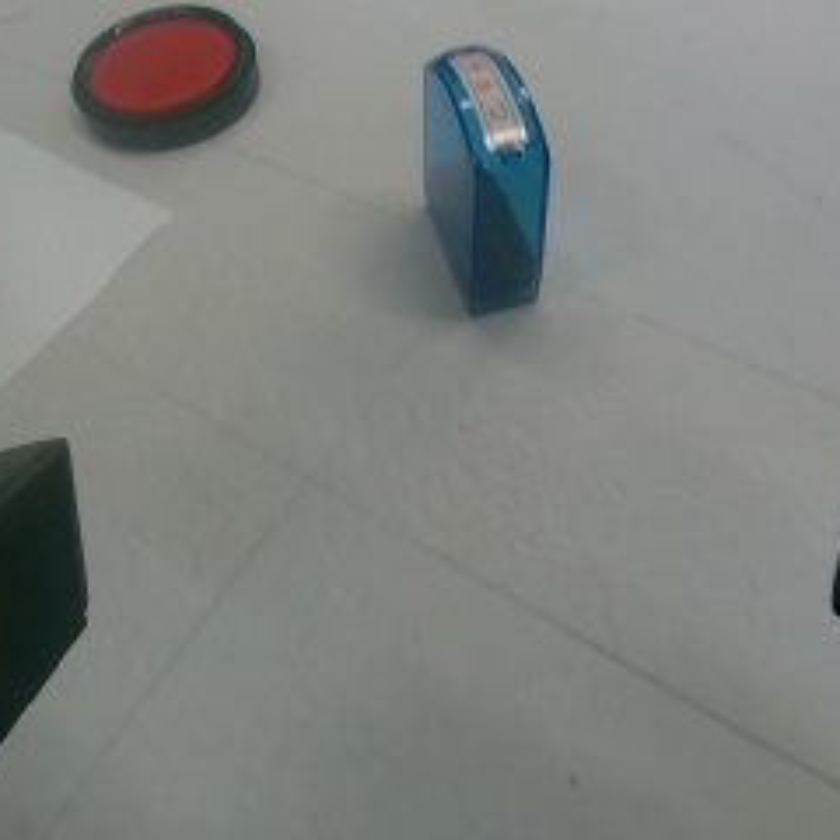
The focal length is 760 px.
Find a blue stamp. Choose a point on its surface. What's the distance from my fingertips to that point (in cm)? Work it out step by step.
Where the fingertips would meet: pixel (447, 463), depth ≈ 11.2 cm
Blue stamp: pixel (488, 173), depth ≈ 18.1 cm
Ahead = object depth - fingertip depth = 18.1 - 11.2 = 6.9 cm
Right of the fingertips ≈ 1.5 cm
Down from the fingertips ≈ -6.5 cm
Distance = √(ahead² + right² + down²) = √(6.9² + 1.5² + (-6.5)²) = 9.6 cm
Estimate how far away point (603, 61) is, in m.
0.280
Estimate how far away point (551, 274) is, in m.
0.231
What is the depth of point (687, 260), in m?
0.229
